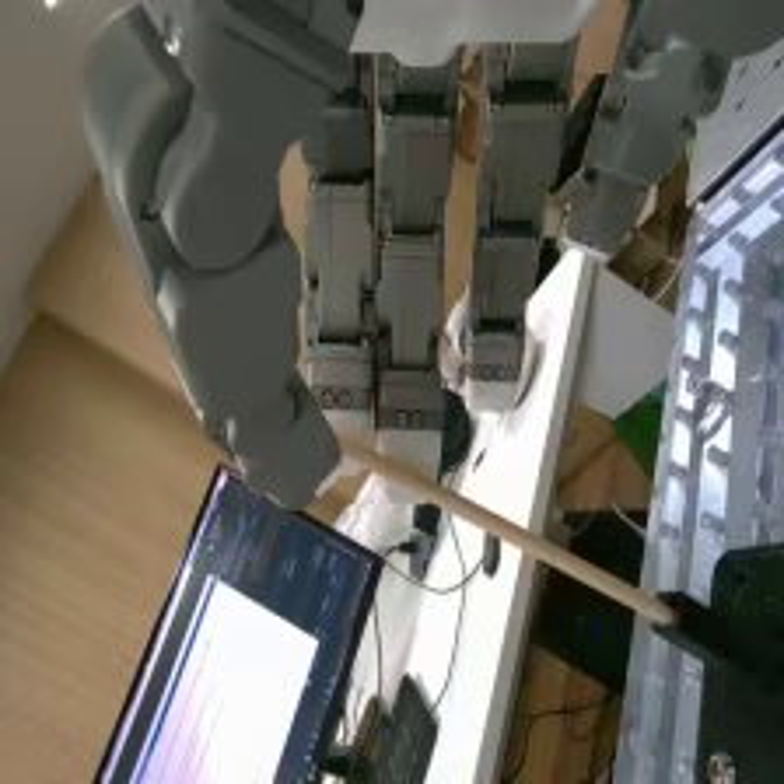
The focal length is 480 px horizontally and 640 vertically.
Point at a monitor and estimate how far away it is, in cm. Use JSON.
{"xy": [246, 649], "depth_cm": 79.6}
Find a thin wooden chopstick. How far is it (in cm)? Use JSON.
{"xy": [523, 540], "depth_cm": 15.2}
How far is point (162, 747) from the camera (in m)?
0.764
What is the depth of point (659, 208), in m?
1.930
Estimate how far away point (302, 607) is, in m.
0.812
